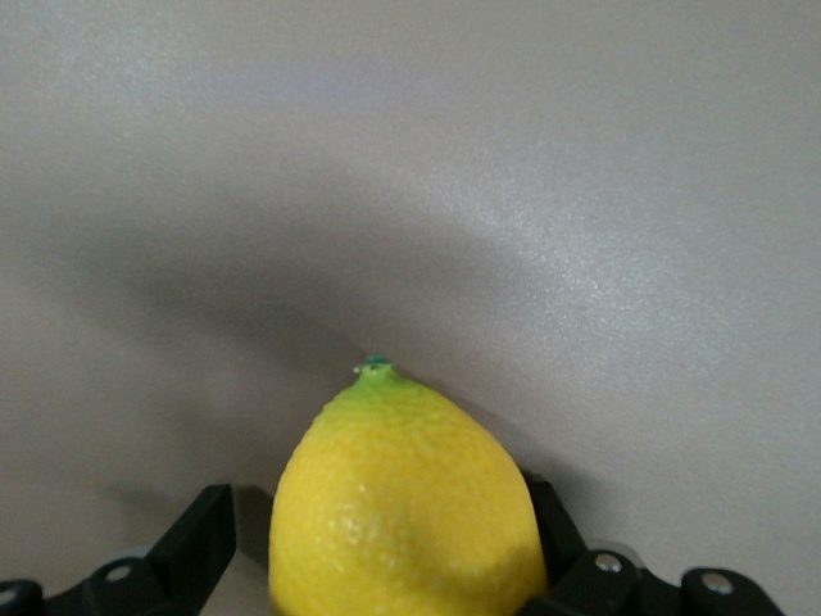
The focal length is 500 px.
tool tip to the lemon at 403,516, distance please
roughly 0.065 m
